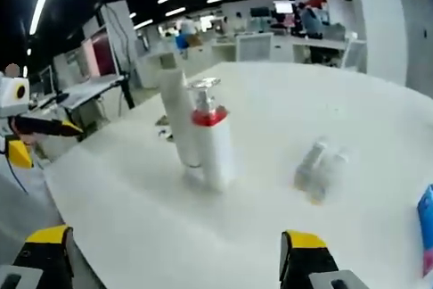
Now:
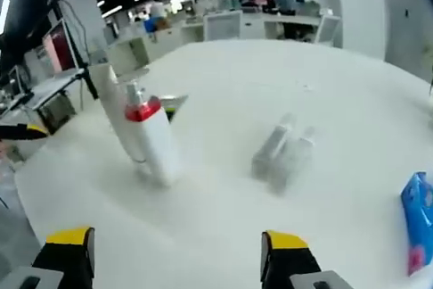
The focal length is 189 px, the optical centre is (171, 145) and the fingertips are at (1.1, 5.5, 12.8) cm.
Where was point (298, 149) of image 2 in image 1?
[335, 164]
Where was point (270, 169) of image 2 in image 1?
[311, 180]
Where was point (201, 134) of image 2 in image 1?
[247, 148]
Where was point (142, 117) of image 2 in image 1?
[210, 122]
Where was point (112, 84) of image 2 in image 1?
[183, 89]
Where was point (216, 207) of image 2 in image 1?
[264, 212]
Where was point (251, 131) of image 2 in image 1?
[291, 147]
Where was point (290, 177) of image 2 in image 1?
[327, 188]
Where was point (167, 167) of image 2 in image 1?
[224, 173]
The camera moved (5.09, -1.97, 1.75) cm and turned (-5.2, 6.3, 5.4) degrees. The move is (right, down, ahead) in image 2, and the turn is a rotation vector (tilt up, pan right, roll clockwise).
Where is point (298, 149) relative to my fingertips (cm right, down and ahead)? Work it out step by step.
Same point in image 1: (335, 164)
Lens distortion: large, but it mostly cancels out here
Corrected for the turn = (335, 164) rotated by (5.2, -6.3, -5.4) degrees = (302, 133)
Disparity in y = 133 - 149 = -16 px
Pixels from centre = 133 - 145 = -12 px
Depth = (focal length · move down - pixels from centre · move ahead) / disparity = (189 · (-1.97) - (-12) · 1.75) / (-16) = (-372.33 - (-21)) / (-16) = -351.33 / (-16) = 22.0 cm
Right of the camera ≈ 17.8 cm
Down from the camera ≈ 0.6 cm
From the fingertips = (right, down, depth) - fingertips = (17.8, 0.6, 22.0) - (1.1, 5.5, 12.8) = (16.7, -4.9, 9.2) cm
Between the fingers? no
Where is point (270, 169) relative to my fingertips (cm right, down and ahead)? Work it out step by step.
Same point in image 1: (311, 180)
Lens distortion: too large to triangulate
Depth by eye ≈ 23.6 cm
Right of the camera ≈ 13.7 cm
Down from the camera ≈ 3.5 cm
From the fingertips = (right, down, depth) - fingertips = (13.7, 3.5, 23.6) - (1.1, 5.5, 12.8) = (12.6, -2.0, 10.8) cm
Between the fingers? no
